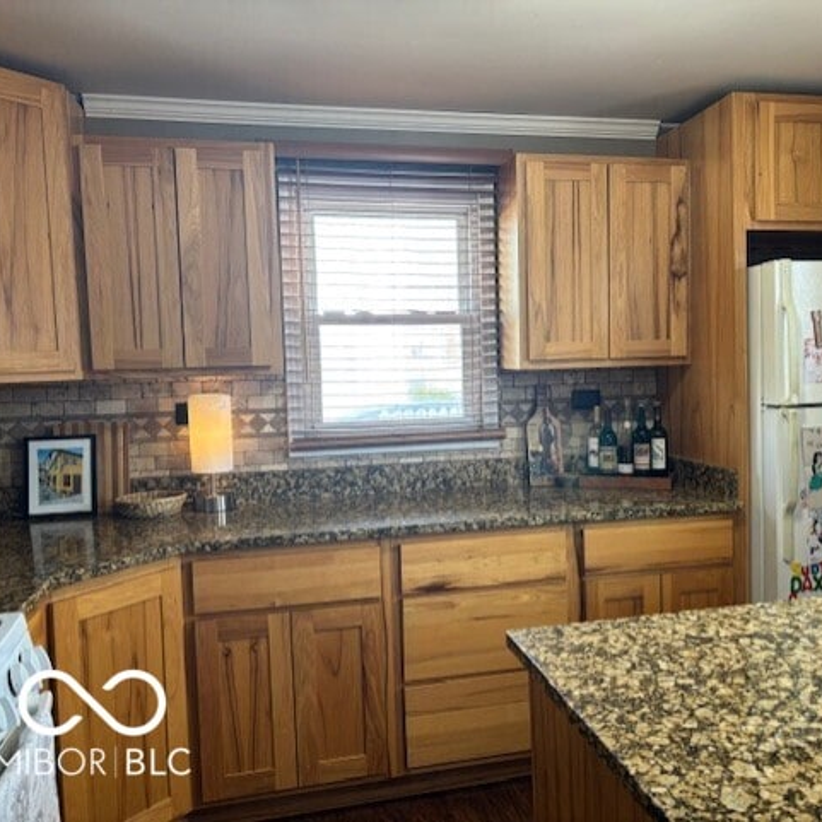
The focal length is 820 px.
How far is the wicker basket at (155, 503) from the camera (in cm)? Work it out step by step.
Edge pixels: (113, 505), (186, 501)
True size: about 23.6 cm
Size in the image = sqrt((186 - 113)^2 + (505 - 501)^2) = 73 px
Depth = focal length * true size / size in the image = 820 * 23.6 / 73 = 265.1 cm
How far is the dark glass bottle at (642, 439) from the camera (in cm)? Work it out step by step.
Edge pixels: (641, 403), (641, 474)
True size: about 26.8 cm
Size in the image = 474 - 403 = 71 px
Depth = focal length * true size / size in the image = 820 * 26.8 / 71 = 309.5 cm
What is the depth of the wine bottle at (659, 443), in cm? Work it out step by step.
Edge pixels: (659, 402), (661, 475)
True size: about 27.1 cm
Size in the image = sqrt((661 - 659)^2 + (475 - 402)^2) = 73 px
Depth = focal length * true size / size in the image = 820 * 27.1 / 73 = 304.4 cm
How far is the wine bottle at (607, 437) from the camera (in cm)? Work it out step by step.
Edge pixels: (608, 409), (608, 473)
True size: about 24.4 cm
Size in the image = 473 - 409 = 64 px
Depth = focal length * true size / size in the image = 820 * 24.4 / 64 = 312.6 cm
